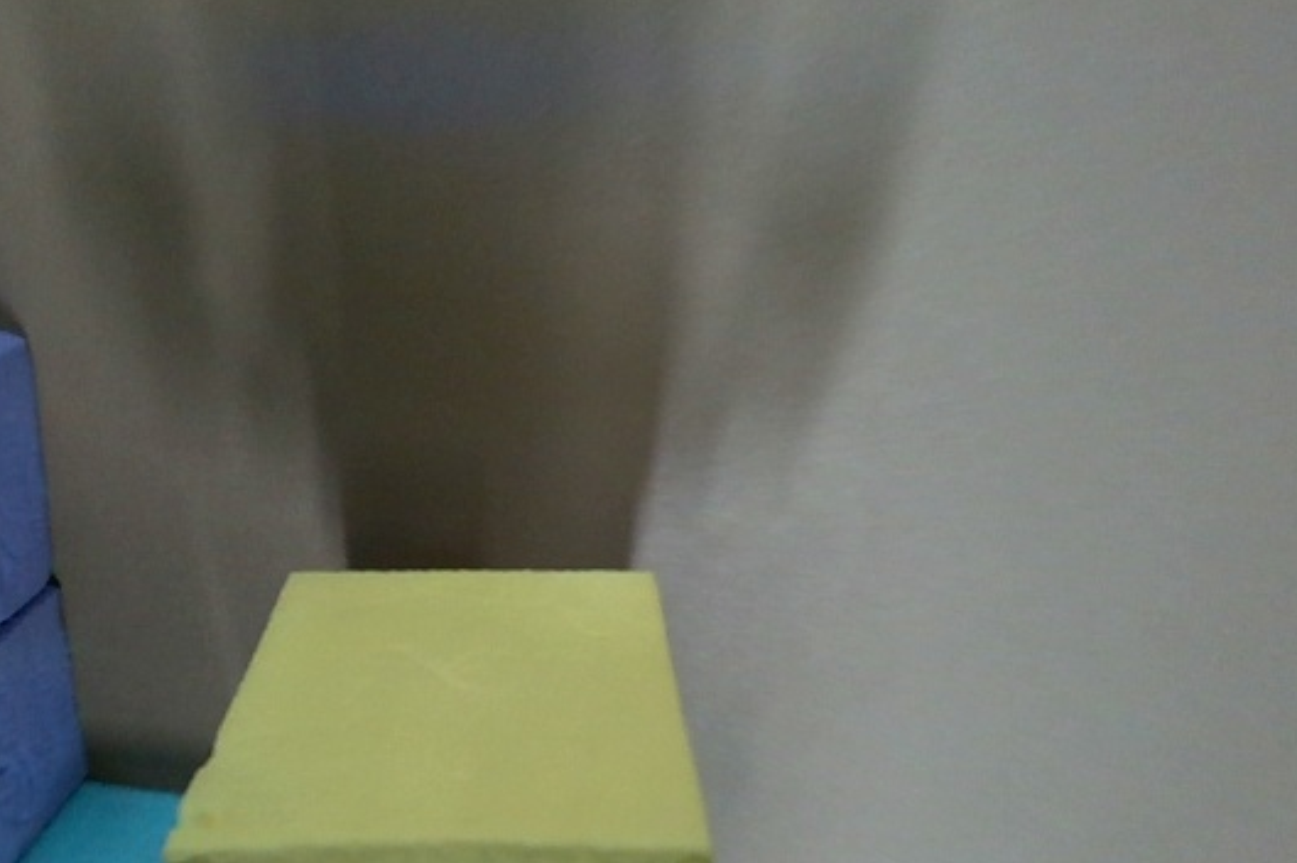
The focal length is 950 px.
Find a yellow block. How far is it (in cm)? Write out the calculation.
Position in the image: (437, 847)
Opposite edges: (167, 847), (707, 847)
Span in the image = 707 − 167 = 540 px
True span ≈ 5.8 cm
Distance = focal length × true span / span in the image = 950 × 5.8 / 540 = 10.2 cm
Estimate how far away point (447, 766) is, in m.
0.112
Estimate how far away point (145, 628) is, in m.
0.226
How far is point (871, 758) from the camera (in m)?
0.218
